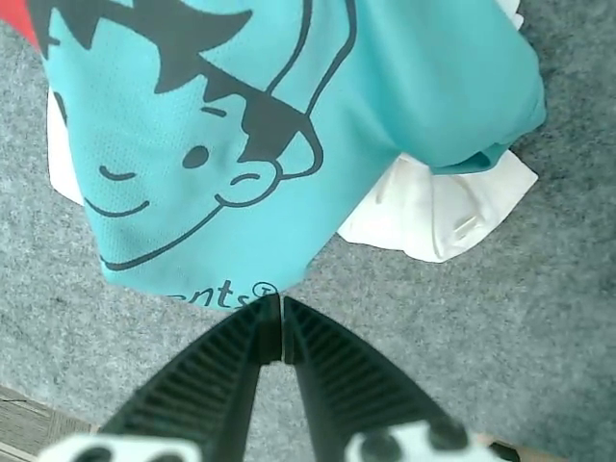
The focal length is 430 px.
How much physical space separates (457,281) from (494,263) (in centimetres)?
2.2

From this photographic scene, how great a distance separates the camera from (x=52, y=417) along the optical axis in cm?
121.3

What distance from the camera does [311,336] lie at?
114 mm

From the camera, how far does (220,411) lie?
0.09 m

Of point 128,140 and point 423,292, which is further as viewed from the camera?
point 423,292

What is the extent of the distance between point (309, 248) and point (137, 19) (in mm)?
104

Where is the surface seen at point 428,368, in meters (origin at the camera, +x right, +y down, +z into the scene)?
(0.071, 0.079, 0.253)

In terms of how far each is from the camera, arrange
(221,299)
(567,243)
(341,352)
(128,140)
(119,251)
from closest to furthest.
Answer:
(341,352) → (128,140) → (119,251) → (221,299) → (567,243)

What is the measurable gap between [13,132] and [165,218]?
180 mm

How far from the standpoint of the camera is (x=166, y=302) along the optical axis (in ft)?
0.90

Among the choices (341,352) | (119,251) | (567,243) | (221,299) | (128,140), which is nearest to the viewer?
(341,352)

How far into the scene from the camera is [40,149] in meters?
0.27

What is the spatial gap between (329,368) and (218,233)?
9.5 cm

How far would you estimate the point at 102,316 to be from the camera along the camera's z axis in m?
0.28

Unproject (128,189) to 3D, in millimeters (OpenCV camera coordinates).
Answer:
(-58, -14, 142)

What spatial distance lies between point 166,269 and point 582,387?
231 mm

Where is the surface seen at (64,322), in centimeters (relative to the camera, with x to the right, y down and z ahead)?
(-15.8, 5.9, 28.5)

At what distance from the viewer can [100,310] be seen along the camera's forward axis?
11.02 inches

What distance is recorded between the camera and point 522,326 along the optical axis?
241mm

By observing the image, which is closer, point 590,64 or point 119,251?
point 119,251

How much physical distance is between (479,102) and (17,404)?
1.50m

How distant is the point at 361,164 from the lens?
17.0cm

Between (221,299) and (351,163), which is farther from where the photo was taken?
(221,299)
